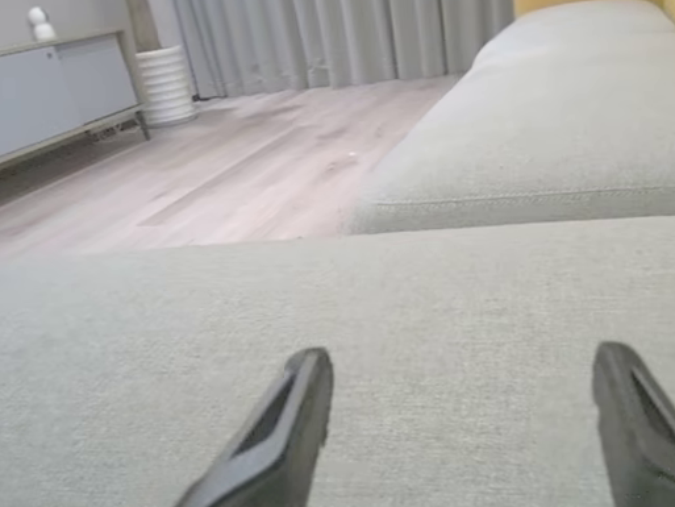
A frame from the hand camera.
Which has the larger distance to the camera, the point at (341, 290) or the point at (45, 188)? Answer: the point at (45, 188)
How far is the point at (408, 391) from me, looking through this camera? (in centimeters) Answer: 29 centimetres
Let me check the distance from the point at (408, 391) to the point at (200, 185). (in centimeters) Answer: 219 centimetres
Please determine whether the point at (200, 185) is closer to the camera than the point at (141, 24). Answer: yes
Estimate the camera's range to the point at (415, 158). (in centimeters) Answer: 80 centimetres
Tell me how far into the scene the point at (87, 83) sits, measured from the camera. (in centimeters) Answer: 306 centimetres
